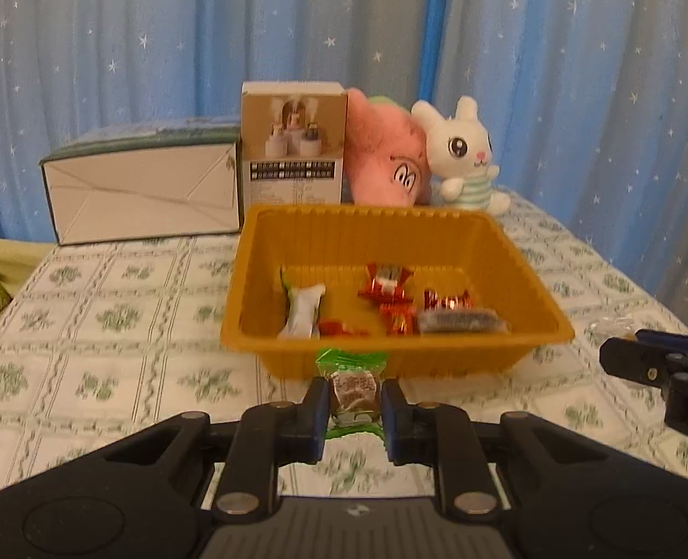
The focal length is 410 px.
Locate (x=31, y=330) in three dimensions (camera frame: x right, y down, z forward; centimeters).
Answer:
(-32.6, 5.1, 32.8)

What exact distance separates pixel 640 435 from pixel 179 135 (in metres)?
0.614

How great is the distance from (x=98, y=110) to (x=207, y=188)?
546 mm

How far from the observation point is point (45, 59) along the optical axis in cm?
67.6

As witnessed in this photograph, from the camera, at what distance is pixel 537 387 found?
324mm

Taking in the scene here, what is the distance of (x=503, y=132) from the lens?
72.9 centimetres

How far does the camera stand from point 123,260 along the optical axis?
17.88 inches

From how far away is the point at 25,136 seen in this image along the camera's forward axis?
0.787 meters

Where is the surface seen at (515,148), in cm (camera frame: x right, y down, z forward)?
(36.8, -28.5, 79.1)

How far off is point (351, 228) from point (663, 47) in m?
0.833

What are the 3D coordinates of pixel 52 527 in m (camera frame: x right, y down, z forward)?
(-0.047, 0.039, 0.043)

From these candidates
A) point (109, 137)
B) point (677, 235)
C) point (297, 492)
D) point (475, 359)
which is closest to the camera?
point (297, 492)

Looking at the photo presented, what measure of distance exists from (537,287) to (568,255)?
251 millimetres

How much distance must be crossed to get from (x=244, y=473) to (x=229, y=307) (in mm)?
232

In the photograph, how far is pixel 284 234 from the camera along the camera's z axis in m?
0.435

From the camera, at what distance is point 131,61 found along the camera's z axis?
68.3 cm

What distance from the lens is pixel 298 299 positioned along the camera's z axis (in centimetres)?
36.7

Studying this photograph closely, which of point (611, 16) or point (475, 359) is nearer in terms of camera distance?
point (475, 359)

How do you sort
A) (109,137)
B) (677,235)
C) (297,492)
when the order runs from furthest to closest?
1. (677,235)
2. (109,137)
3. (297,492)

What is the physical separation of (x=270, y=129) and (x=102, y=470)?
1.577 feet

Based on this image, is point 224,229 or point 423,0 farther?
point 423,0

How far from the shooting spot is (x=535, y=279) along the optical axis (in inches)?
13.86

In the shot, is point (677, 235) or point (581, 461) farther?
point (677, 235)
